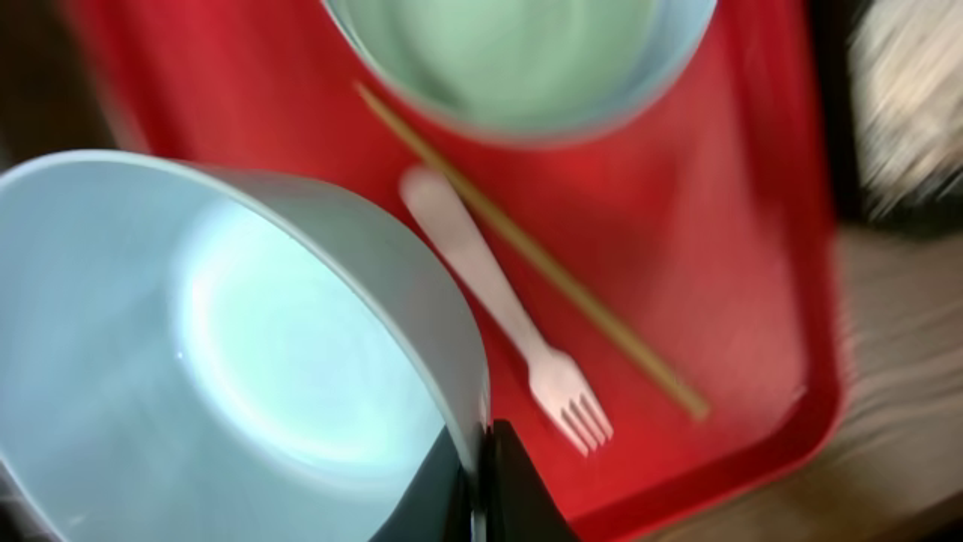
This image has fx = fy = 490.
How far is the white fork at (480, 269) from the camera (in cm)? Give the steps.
Physical size: about 16.9 cm
Endpoints: (413, 168), (598, 445)
Size in pixels = sqrt((598 - 413)^2 + (445 - 168)^2) = 333 px
Depth = focal length * physical size / size in pixels = 490 * 16.9 / 333 = 24.9 cm
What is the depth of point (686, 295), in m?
0.256
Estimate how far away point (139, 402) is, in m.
0.129
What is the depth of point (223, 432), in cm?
14.2
